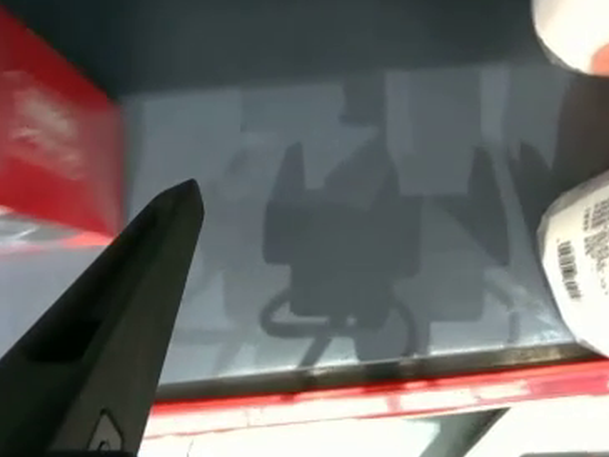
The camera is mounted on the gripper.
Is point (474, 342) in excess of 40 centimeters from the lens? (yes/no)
No.
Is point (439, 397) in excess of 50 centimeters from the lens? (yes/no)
No.
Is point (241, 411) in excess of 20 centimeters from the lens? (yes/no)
Yes.
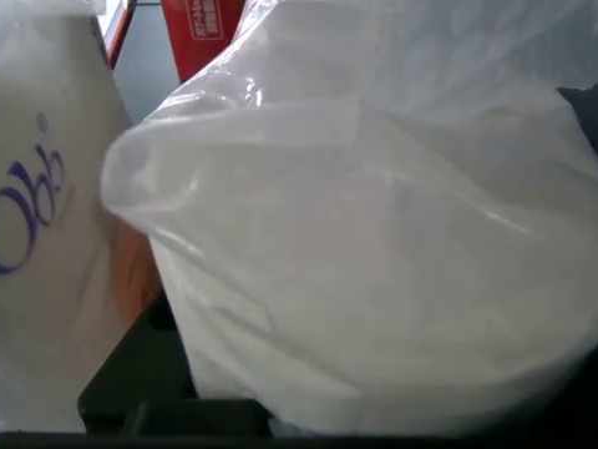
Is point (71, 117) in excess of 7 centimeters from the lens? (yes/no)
Yes.
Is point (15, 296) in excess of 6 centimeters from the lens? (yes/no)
Yes.
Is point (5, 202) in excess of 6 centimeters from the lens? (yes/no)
Yes.
